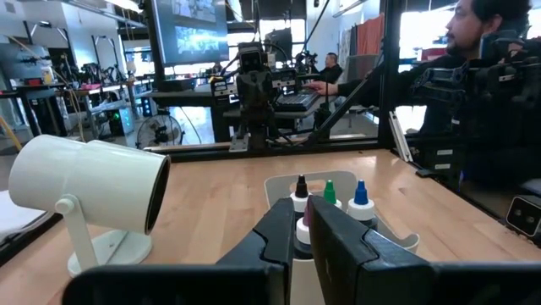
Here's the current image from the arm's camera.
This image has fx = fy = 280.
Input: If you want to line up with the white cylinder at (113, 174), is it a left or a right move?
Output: From what I can see, left.
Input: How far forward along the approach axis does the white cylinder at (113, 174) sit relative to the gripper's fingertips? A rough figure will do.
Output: Close to 19 cm.
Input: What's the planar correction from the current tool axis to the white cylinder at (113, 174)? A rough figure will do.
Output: Go 19 cm left and 7 cm down.
